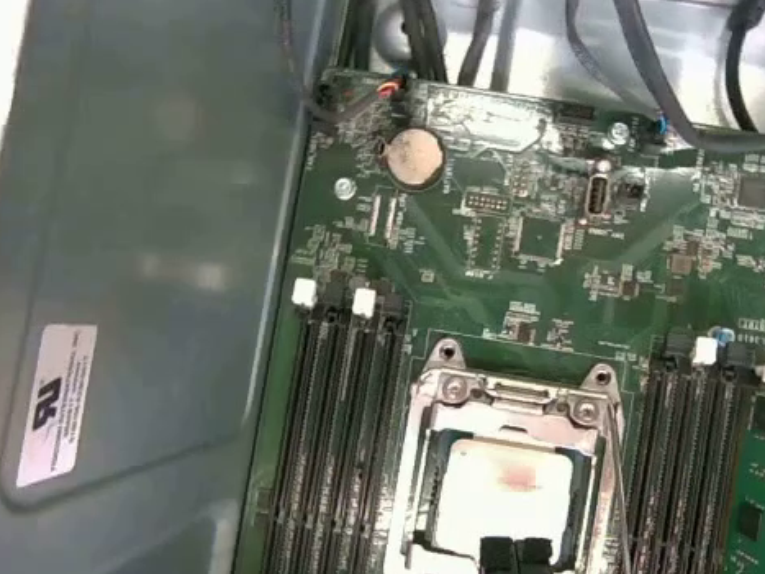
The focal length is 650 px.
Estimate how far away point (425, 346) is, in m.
0.23
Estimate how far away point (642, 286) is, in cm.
23.3
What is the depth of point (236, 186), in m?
0.19
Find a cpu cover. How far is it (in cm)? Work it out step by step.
Position in the image: (511, 394)
Edge pixels: (399, 473), (612, 506)
Size in the image = √((612 − 399)² + (506 − 473)²) = 216 px
Actual size ≈ 7.6 cm
Depth = focal length × actual size / size in the image = 650 × 7.6 / 216 = 22.9 cm
